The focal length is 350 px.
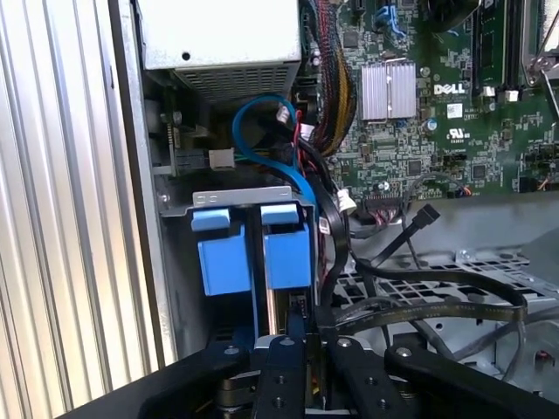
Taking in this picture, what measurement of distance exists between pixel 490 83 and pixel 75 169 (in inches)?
13.75

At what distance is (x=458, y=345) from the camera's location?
23.0 cm

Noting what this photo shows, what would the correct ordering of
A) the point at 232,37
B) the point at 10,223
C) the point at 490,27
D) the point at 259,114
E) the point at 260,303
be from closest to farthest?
the point at 232,37 → the point at 260,303 → the point at 259,114 → the point at 490,27 → the point at 10,223

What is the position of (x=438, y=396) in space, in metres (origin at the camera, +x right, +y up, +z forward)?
(0.043, -0.050, 0.093)

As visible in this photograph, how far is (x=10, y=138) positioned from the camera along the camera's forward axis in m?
0.292

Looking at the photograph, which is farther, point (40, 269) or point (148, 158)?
point (40, 269)

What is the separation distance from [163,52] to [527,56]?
0.297 meters

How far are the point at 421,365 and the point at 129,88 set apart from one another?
13.8 cm

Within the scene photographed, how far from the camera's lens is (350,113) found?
215mm

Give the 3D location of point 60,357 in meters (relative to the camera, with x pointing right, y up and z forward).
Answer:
(-0.207, -0.136, 0.321)

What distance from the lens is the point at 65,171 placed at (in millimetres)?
298

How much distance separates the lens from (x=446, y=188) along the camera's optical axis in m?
0.297

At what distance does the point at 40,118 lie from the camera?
0.291 metres

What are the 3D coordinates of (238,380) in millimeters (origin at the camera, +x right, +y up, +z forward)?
(-12, -50, 104)

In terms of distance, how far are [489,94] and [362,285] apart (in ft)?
0.589

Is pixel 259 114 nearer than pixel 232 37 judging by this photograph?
No

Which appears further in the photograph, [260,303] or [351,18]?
[351,18]

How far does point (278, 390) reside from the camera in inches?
3.36

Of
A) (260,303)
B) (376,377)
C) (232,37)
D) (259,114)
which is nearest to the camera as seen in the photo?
(376,377)

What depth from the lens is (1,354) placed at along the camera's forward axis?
1.040 feet

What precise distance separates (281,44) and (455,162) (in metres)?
0.219

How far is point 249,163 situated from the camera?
0.707ft

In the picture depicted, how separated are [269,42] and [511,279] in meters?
0.257
